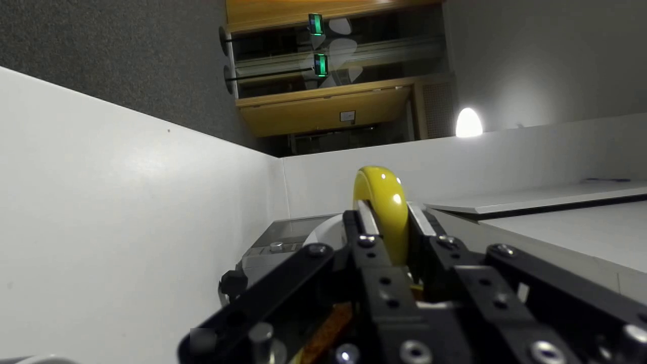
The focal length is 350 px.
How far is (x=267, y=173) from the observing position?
1238mm

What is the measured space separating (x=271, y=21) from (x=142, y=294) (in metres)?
4.349

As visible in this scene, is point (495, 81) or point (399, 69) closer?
point (495, 81)

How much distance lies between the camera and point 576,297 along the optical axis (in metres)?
0.091

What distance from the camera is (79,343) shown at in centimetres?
29.3

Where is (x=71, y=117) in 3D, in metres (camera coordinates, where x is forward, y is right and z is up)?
(0.317, -0.226, 0.059)

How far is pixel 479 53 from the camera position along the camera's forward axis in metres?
3.382

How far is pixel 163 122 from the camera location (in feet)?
1.617

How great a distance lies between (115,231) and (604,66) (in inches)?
98.94

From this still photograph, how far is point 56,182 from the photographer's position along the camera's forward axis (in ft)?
0.953

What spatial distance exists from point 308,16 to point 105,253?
159.47 inches

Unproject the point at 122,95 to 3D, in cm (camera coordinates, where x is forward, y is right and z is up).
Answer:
(192.5, -109.1, 47.7)

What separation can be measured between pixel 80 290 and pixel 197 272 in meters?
0.249

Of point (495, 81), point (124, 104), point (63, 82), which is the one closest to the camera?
point (63, 82)

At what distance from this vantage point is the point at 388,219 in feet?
0.500

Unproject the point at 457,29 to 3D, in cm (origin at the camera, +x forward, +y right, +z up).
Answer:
(385.9, 154.8, 170.1)

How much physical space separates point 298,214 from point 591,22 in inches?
80.50

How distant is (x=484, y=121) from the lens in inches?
133.18

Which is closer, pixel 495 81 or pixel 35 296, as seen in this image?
pixel 35 296

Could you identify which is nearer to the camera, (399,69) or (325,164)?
(325,164)

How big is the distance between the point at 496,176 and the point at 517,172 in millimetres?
98

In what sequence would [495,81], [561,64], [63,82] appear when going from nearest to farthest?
[63,82]
[561,64]
[495,81]

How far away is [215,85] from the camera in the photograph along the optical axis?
351.3 cm
